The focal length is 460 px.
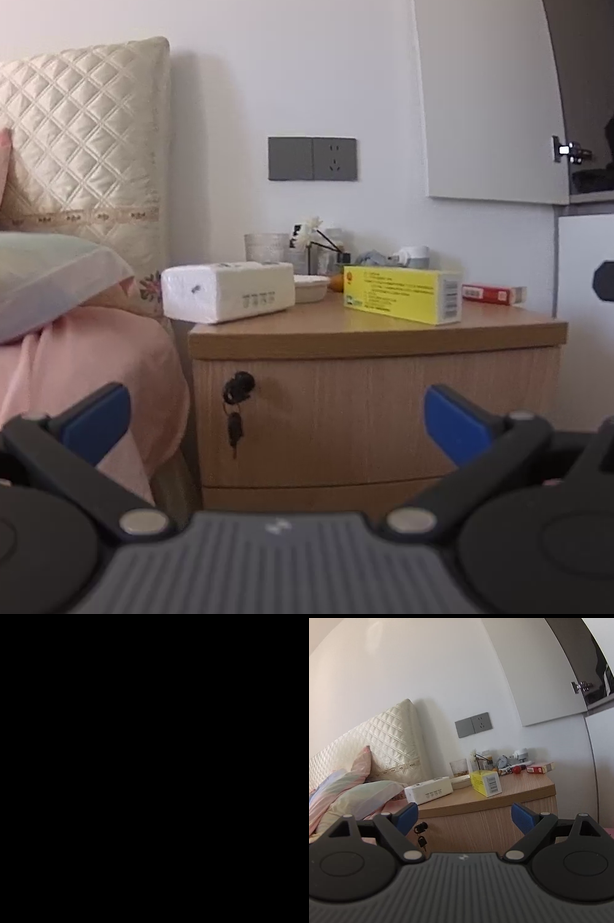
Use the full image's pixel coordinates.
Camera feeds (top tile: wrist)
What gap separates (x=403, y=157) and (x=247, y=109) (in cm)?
32.8

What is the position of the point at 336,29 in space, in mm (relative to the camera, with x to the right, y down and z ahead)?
(67, -576, 819)

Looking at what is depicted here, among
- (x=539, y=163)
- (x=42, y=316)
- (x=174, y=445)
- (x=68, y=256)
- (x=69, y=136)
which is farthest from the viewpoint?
(x=539, y=163)

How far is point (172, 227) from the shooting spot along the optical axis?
84.7cm

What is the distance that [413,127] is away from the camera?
0.865m

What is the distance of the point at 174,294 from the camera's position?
0.491m

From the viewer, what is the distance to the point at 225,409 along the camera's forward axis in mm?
440

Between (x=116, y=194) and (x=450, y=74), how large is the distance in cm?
70.3

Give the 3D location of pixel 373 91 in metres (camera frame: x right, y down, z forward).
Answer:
(0.140, -0.438, 0.847)

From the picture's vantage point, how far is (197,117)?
0.822 meters

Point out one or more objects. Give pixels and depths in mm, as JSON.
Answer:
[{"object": "nightstand", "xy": [372, 330], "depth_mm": 432}]

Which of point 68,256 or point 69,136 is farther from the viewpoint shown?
point 69,136

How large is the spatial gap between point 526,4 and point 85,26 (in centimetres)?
101.4

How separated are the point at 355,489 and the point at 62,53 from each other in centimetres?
87.7

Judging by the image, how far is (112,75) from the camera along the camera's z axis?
677mm

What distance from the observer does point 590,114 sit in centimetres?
86.1

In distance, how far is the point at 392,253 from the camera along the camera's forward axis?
901mm

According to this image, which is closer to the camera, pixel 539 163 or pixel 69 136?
pixel 69 136
